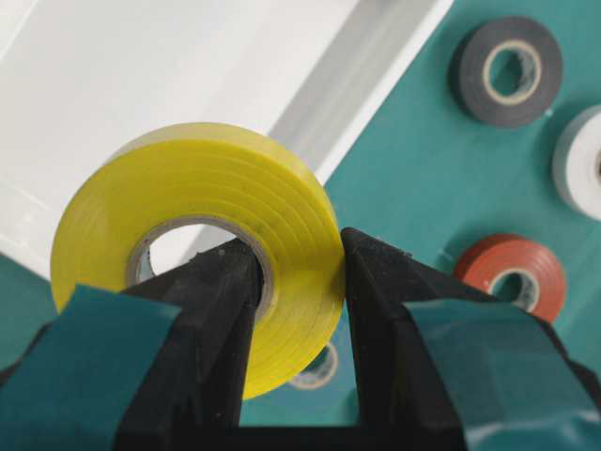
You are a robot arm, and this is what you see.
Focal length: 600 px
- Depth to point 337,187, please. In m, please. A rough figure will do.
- 0.39 m
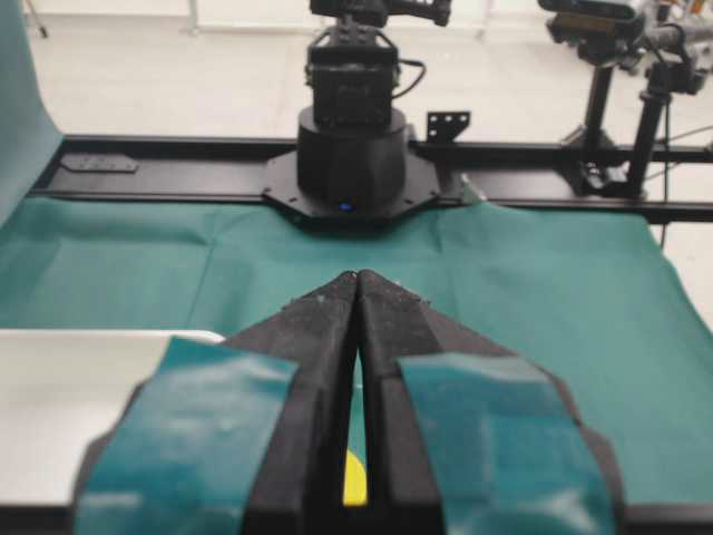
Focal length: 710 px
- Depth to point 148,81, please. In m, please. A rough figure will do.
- 3.46 m
